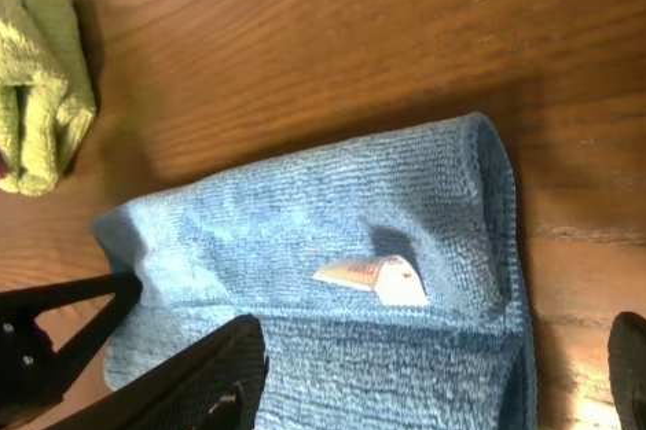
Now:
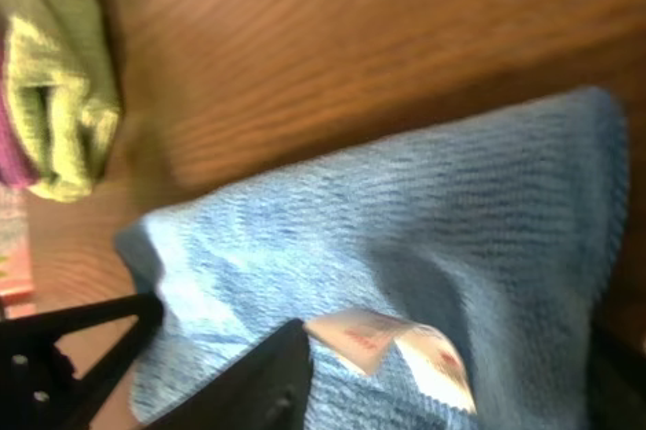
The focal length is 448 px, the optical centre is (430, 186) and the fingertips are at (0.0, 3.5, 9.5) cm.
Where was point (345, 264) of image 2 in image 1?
[319, 228]
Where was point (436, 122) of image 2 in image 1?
[381, 130]
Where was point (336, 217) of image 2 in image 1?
[313, 194]
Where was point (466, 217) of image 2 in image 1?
[405, 192]
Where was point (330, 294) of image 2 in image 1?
[304, 253]
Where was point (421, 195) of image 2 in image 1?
[375, 178]
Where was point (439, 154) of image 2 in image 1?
[385, 152]
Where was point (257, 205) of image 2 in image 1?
[247, 187]
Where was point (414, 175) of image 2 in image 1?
[370, 165]
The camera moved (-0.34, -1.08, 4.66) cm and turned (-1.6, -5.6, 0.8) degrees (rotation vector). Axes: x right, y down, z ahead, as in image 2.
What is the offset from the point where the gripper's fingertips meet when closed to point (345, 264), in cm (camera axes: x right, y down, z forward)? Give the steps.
In image 1: (319, 228)
Lens distortion: small
With the camera's turn undone = (319, 228) rotated by (1.6, 5.6, -0.8) degrees = (365, 216)
Shift in y = 216 - 264 = -48 px
Pixels from centre = 216 - 186 = 30 px
Depth = (focal length * move down - pixels from centre * move ahead) / shift = (448 * (-1.08) - 30 * 4.66) / (-48) = (-483.84 - 139.8) / (-48) = -623.64 / (-48) = 13.0 cm
Right of the camera = (x - centre x) * depth / focal length = (345 - 430) * 13.0 / 448 = -2.5 cm
Down from the camera = (y - centre y) * depth / focal length = (264 - 186) * 13.0 / 448 = 2.3 cm
From the fingertips = (right, down, depth) - fingertips = (-2.5, 2.3, 13.0) - (0.0, 3.5, 9.5) = (-2.5, -1.2, 3.5) cm
Would closing now pinch that exact spot? no
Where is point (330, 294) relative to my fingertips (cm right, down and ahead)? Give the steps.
In image 1: (304, 253)
Lens distortion: small
With the camera's turn undone = (304, 253) rotated by (1.6, 5.6, -0.8) degrees = (351, 240)
Shift in y = 240 - 294 = -54 px
Pixels from centre = 240 - 186 = 54 px
Depth = (focal length * move down - pixels from centre * move ahead) / shift = (448 * (-1.08) - 54 * 4.66) / (-54) = (-483.84 - 251.64) / (-54) = -735.48 / (-54) = 13.6 cm
Right of the camera = (x - centre x) * depth / focal length = (330 - 430) * 13.6 / 448 = -3.0 cm
Down from the camera = (y - centre y) * depth / focal length = (294 - 186) * 13.6 / 448 = 3.3 cm
From the fingertips = (right, down, depth) - fingertips = (-3.0, 3.3, 13.6) - (0.0, 3.5, 9.5) = (-3.0, -0.2, 4.1) cm
Would closing now pinch that exact spot? no
